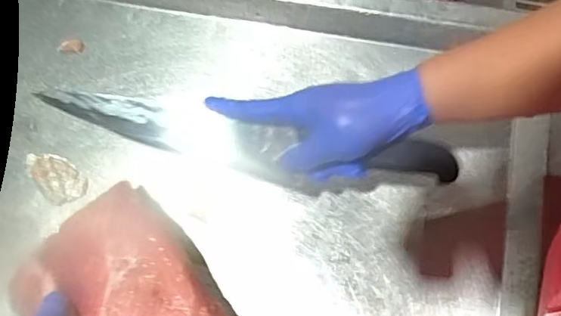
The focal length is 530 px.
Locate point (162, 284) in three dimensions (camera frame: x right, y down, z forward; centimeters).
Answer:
(-10.1, 10.8, 45.2)

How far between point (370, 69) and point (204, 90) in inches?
7.02

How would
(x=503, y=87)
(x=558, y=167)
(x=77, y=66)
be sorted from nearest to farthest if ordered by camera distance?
(x=503, y=87)
(x=558, y=167)
(x=77, y=66)

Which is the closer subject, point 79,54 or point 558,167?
point 558,167

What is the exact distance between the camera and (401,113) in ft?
1.326

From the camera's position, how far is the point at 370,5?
55.4 cm

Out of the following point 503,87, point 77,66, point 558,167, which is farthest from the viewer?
point 77,66

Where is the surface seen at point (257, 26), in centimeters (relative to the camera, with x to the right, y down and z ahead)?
(-2.5, -14.2, 57.4)

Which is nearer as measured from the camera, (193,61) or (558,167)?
(558,167)

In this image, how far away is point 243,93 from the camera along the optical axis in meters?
0.566

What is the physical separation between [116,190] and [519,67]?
1.193 ft

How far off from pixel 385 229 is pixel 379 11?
22.6cm

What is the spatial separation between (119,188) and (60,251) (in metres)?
0.076

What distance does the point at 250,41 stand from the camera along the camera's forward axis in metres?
0.574

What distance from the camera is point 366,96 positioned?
41.9cm

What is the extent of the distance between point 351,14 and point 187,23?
17.8 cm

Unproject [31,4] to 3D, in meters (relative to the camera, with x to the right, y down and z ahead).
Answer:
(-0.280, -0.173, 0.596)

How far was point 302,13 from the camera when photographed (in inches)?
22.11

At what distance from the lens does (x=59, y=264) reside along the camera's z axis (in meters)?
0.472

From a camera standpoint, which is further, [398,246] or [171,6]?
[171,6]

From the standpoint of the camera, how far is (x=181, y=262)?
18.49 inches

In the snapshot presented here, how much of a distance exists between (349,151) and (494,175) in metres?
0.194

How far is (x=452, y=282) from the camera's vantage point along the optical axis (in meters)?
0.505
